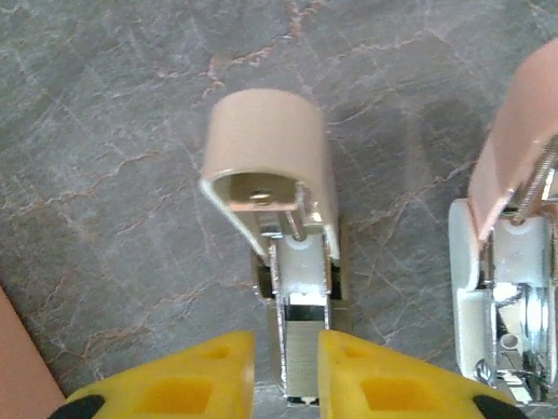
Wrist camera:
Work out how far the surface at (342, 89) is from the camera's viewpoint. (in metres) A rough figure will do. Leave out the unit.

0.13

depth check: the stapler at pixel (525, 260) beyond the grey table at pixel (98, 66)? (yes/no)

No

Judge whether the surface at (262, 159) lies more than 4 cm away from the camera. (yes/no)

Yes

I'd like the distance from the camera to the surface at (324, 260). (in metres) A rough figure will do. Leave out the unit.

0.12

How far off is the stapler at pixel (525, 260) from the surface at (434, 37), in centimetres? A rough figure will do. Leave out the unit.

7

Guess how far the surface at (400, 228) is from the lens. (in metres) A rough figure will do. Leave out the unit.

0.14

